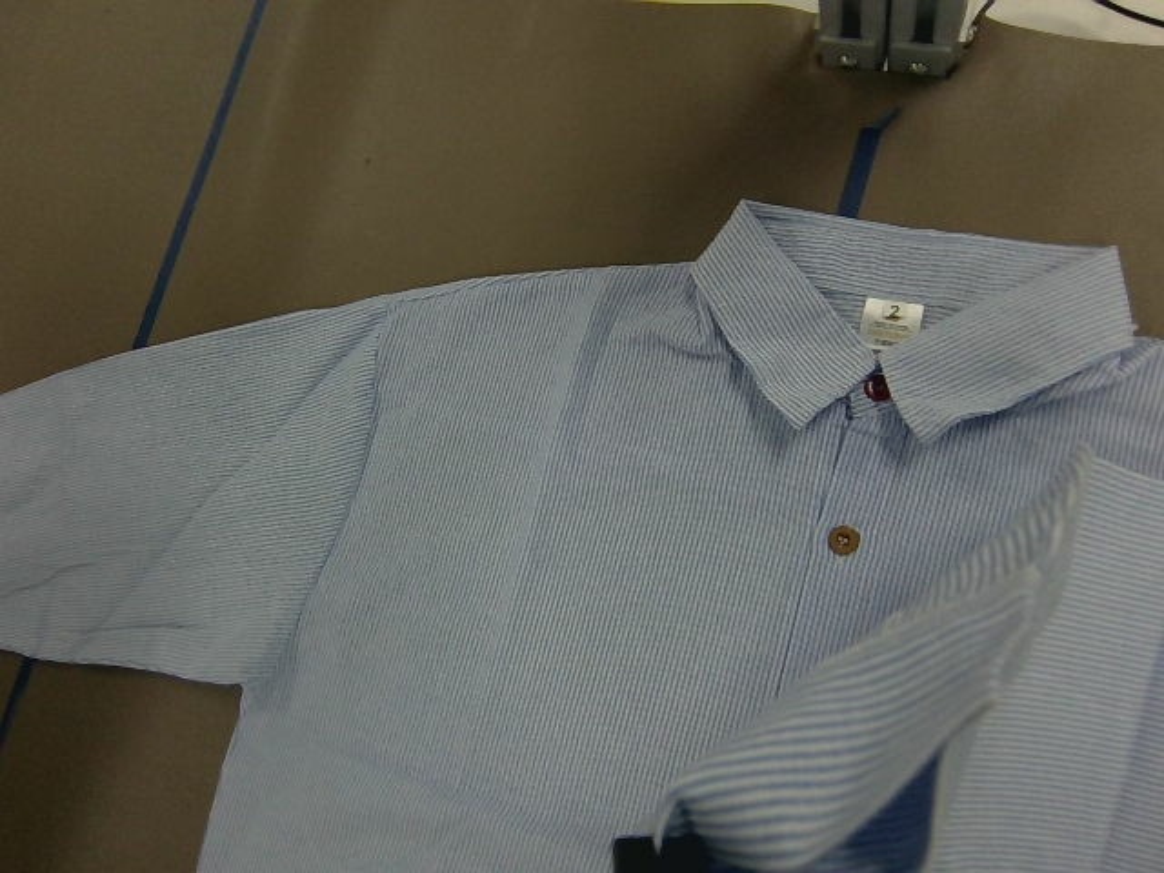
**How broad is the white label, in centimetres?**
2.6

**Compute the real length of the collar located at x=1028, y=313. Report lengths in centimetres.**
16.9

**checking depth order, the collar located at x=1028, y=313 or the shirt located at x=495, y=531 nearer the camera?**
collar

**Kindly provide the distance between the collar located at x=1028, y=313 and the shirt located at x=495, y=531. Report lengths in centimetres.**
26.7

